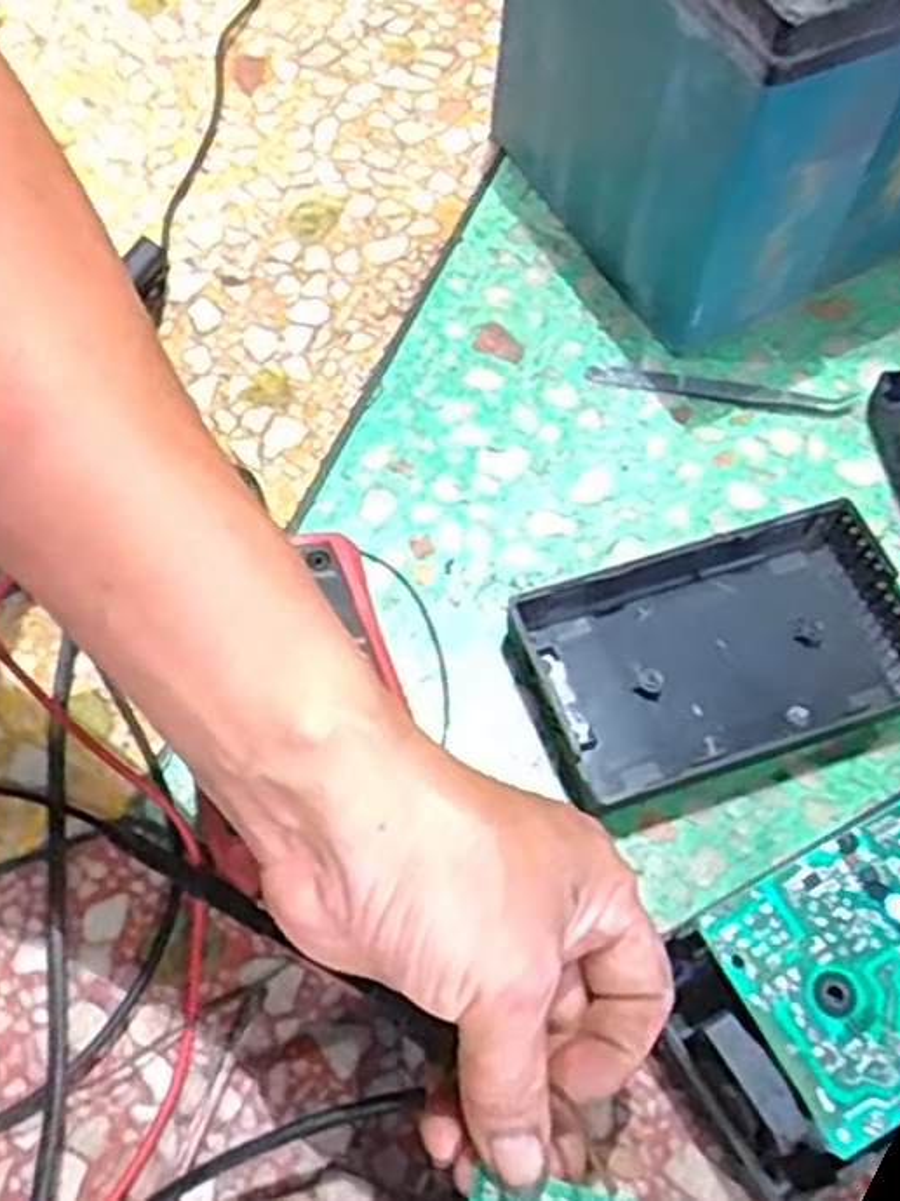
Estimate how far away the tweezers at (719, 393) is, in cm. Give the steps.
Edges: (586, 373), (852, 410)
True span across the line of sight ≈ 12.1 cm
Apparent span = sqrt((852 - 586)^2 + (410 - 373)^2) = 269 px
Focal length ≈ 1170 px
Depth = focal length * true span / apparent span = 1170 * 12.1 / 269 = 52.6 cm
